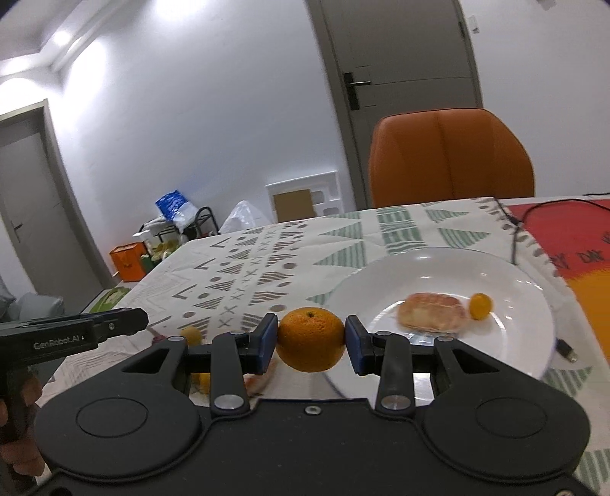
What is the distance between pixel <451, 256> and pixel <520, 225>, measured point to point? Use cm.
16.3
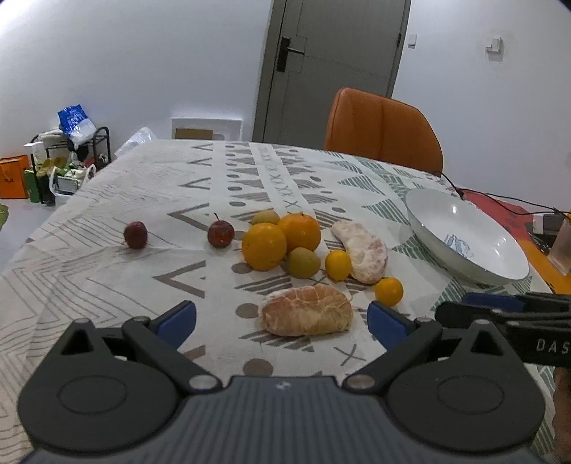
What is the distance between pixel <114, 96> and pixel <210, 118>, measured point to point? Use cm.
69.5
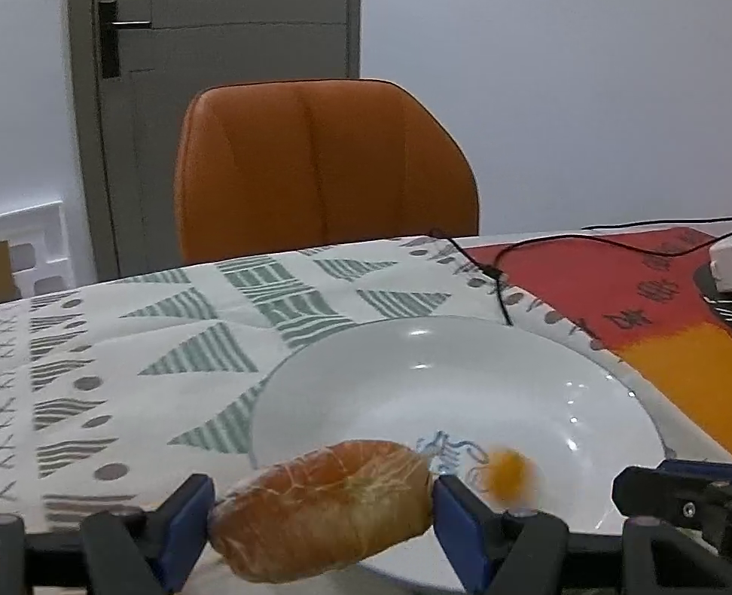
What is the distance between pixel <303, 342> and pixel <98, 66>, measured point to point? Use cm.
139.7
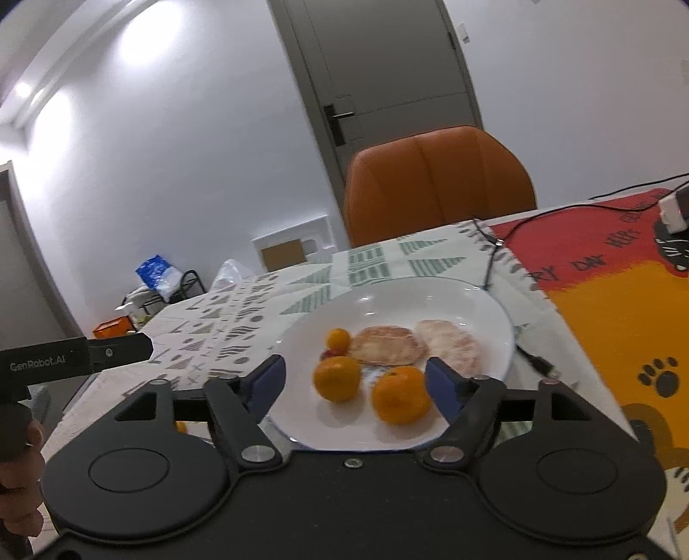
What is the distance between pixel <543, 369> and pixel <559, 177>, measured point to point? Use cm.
107.4
